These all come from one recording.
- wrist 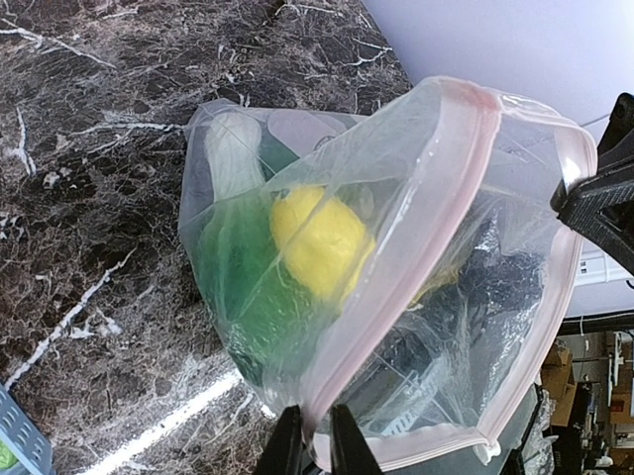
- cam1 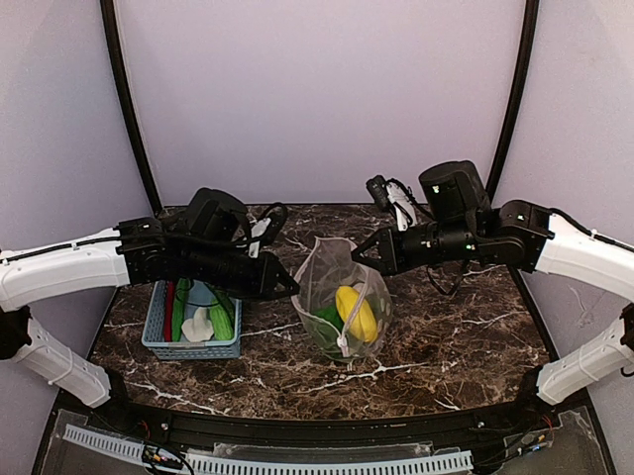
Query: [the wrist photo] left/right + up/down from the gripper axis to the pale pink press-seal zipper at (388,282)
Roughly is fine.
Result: Right by 16mm, up by 47mm
